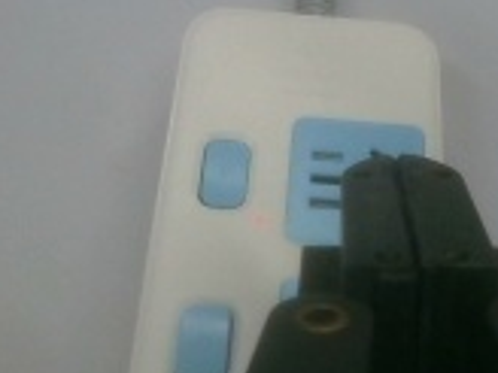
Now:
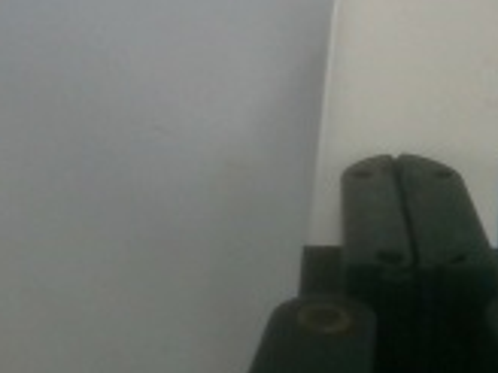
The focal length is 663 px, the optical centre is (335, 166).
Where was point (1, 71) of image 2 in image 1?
out of view
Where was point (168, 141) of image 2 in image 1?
[68, 152]
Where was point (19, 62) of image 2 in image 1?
out of view
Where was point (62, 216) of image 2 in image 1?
out of view
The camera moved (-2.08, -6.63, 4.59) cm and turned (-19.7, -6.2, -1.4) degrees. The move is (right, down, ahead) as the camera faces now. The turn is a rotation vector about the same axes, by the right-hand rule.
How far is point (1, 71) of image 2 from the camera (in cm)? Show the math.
Same point in image 1: out of view, so can't triangulate
Estimated depth ≈ 14.3 cm
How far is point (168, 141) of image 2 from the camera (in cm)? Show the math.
Same point in image 1: (68, 152)
Lens distortion: small
With the camera's turn undone = (68, 152) rotated by (19.7, 6.2, 1.4) degrees = (137, -88)
Disparity in y = -88 - 141 = -229 px
Pixels from centre = -88 - 166 = -254 px
Depth = (focal length * move down - pixels from centre * move ahead) / disparity = (663 * (-6.63) - (-254) * 4.59) / (-229) = (-4395.69 - (-1165.86)) / (-229) = -3229.83 / (-229) = 14.1 cm
